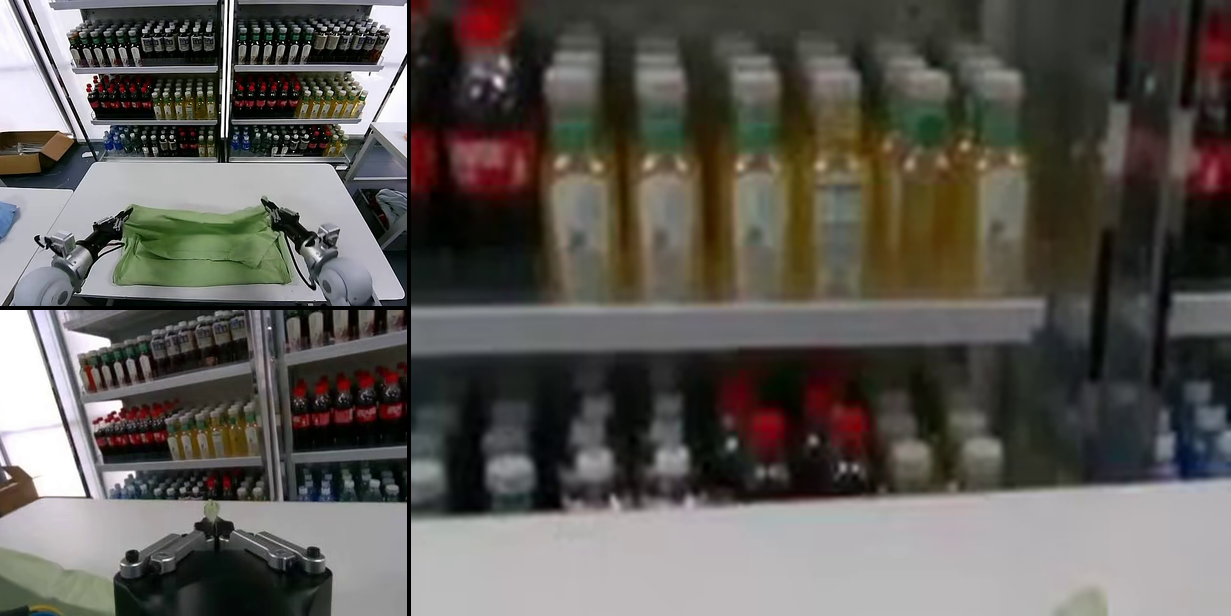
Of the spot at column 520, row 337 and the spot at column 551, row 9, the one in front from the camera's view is the spot at column 520, row 337.
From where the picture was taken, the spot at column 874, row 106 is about 116.0 centimetres away.
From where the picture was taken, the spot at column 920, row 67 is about 114.8 centimetres away.
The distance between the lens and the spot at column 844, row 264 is 113.3 centimetres.
